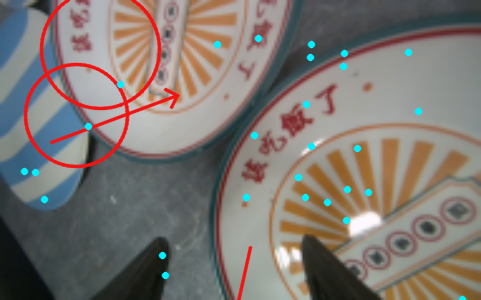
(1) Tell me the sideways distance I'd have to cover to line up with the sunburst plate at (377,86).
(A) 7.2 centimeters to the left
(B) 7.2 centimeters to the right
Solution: B
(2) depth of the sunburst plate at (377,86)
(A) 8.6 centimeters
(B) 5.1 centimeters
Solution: A
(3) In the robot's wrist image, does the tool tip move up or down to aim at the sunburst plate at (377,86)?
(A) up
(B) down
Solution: A
